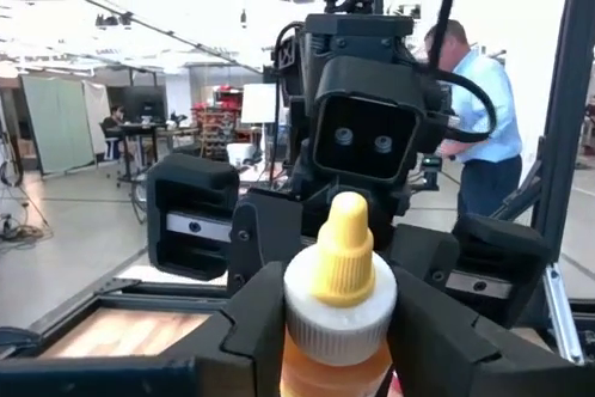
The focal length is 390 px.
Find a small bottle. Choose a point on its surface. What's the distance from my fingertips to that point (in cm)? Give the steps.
Where the fingertips would meet: at (345, 286), depth: about 11.0 cm
Small bottle: at (339, 276), depth: about 7.9 cm
Ahead = object depth - fingertip depth = 7.9 - 11.0 = -3.1 cm
Right of the fingertips: about -0.4 cm
Down from the fingertips: about -0.7 cm
Distance = sqrt(ahead^2 + right^2 + down^2) = sqrt((-3.1)^2 + (-0.4)^2 + (-0.7)^2) = 3.2 cm
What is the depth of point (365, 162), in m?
0.185
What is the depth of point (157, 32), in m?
5.065
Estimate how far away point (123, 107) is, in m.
5.046
